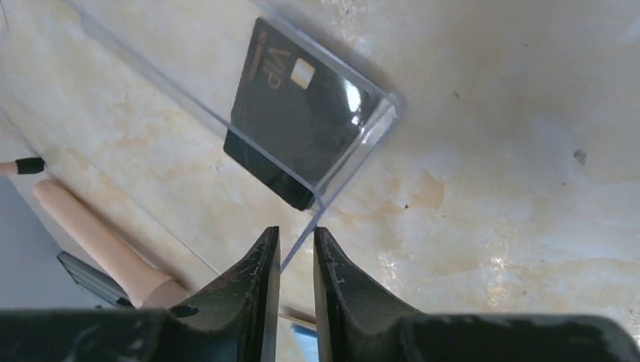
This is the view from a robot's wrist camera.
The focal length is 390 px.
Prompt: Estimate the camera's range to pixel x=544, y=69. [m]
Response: approximately 0.119 m

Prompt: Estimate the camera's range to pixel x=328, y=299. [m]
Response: approximately 0.084 m

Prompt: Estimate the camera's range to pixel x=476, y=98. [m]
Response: approximately 0.135 m

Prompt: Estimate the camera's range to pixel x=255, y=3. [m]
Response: approximately 0.162 m

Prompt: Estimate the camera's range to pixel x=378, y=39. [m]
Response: approximately 0.142 m

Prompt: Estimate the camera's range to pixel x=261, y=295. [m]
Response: approximately 0.084 m

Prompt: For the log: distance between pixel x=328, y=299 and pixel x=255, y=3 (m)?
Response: approximately 0.131 m

